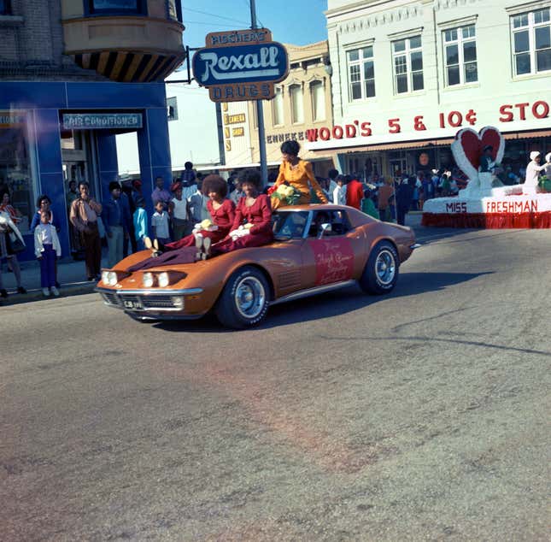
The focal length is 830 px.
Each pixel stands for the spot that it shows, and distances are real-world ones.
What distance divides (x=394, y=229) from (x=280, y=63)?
428 inches

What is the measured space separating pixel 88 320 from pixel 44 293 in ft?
10.7

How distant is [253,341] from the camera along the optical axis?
804 centimetres

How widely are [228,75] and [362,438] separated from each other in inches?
672

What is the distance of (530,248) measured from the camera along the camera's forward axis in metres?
15.3

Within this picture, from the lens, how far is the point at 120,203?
1543 cm

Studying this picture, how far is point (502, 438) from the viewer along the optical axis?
4.79 meters

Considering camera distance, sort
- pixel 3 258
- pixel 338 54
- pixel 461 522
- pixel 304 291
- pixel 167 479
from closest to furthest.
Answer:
pixel 461 522 < pixel 167 479 < pixel 304 291 < pixel 3 258 < pixel 338 54

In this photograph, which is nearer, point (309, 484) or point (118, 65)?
point (309, 484)

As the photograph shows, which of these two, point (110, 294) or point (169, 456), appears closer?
point (169, 456)

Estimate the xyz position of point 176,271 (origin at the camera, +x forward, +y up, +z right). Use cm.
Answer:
(850, 0, -101)

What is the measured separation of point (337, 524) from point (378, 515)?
0.21 meters

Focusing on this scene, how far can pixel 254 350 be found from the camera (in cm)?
762

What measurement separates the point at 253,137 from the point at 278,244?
4127 cm

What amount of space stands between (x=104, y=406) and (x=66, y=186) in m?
14.9

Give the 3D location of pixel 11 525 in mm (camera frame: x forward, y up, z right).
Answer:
(3895, -1192, -1238)

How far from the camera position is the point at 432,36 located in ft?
116

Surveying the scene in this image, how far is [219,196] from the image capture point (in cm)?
1009

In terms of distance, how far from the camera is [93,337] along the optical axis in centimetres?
883

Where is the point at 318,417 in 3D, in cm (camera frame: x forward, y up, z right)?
(536, -95, 28)

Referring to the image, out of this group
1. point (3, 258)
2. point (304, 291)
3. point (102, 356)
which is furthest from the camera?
point (3, 258)

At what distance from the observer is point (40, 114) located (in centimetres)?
1797
